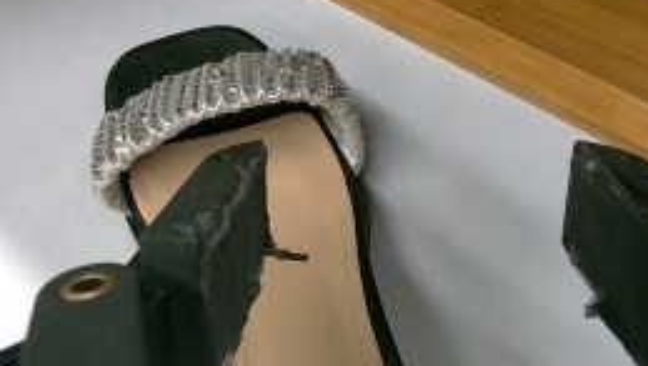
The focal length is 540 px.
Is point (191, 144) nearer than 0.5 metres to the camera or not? yes
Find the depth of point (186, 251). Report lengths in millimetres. around 72 millimetres
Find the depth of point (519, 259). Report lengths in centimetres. around 19.6 centimetres
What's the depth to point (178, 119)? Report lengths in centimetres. around 18.3 centimetres
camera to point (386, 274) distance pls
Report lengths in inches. around 7.9 inches
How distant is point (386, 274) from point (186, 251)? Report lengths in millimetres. around 136 millimetres
